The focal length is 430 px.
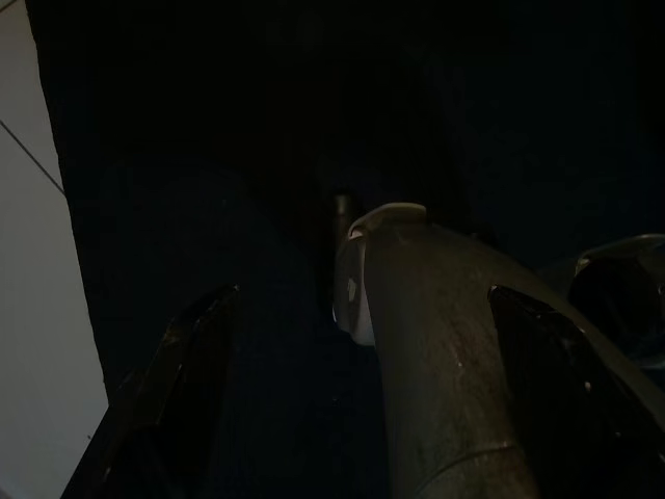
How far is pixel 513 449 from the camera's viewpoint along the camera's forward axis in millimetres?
98

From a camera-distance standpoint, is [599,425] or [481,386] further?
[481,386]

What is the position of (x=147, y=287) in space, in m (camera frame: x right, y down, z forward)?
(-0.273, 0.054, 0.610)

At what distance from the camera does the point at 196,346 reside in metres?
0.080

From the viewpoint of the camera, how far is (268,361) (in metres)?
0.636

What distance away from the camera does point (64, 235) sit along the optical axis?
57.8cm

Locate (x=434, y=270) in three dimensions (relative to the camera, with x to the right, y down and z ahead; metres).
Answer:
(0.041, 0.009, 0.177)

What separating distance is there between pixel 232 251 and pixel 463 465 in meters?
0.548

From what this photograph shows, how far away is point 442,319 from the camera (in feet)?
0.478

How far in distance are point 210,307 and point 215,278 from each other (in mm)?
544

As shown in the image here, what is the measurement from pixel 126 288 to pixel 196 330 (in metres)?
0.594

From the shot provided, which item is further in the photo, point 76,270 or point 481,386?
point 76,270

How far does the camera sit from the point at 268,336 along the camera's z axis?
2.073 ft

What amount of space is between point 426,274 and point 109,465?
0.137m

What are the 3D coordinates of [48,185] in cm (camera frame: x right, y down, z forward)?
(-39.2, -8.8, 57.3)

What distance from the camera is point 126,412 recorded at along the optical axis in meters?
0.067

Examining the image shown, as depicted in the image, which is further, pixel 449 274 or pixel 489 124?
pixel 489 124

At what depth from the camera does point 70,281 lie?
58.8cm

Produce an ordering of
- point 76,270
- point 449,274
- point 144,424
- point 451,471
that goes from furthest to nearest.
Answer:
point 76,270, point 449,274, point 451,471, point 144,424

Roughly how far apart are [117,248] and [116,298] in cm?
7.2

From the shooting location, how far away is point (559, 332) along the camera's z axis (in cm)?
8.3

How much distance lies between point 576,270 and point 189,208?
1.593 feet

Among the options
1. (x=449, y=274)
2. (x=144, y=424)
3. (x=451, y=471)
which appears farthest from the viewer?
(x=449, y=274)
